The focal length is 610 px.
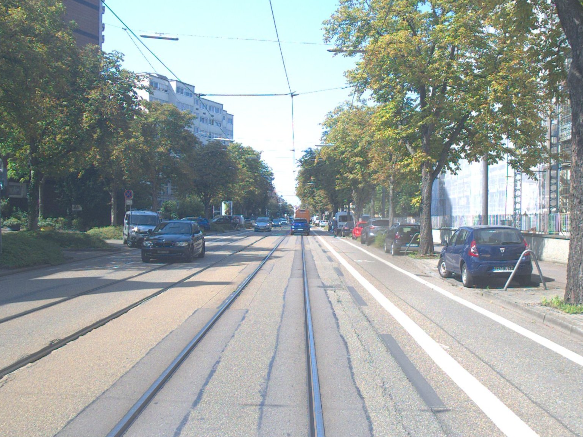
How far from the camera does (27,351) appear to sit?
23.7 feet

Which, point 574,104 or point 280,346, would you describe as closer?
point 280,346

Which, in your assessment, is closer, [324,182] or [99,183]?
[99,183]

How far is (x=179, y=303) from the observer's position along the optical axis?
1135 cm

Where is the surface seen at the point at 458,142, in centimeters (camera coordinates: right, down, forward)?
(707, -307, 2578)

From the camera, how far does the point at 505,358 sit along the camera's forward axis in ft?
23.5

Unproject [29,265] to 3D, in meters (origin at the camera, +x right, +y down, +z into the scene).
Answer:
(-8.08, 1.37, 19.29)

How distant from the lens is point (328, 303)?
11.6 m

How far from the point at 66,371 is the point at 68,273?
42.5ft

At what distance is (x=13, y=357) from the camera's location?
272 inches

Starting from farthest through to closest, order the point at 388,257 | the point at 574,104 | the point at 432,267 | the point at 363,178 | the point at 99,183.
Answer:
the point at 99,183 > the point at 363,178 > the point at 388,257 > the point at 432,267 > the point at 574,104

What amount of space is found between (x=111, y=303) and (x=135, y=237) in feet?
68.9

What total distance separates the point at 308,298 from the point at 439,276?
24.6 ft

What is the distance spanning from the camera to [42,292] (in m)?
12.7

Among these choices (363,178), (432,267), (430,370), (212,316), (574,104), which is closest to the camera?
(430,370)

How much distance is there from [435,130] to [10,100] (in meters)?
16.7

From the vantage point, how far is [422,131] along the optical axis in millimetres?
24520

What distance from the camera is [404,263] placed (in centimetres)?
2432

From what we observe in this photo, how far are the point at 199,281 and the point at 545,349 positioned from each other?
30.6 ft

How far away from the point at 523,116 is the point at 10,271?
20.2 meters

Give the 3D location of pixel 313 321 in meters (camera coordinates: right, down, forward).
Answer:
(0.34, 1.50, 9.37)

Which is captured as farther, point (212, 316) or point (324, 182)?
point (324, 182)

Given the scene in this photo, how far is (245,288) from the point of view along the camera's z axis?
46.9ft
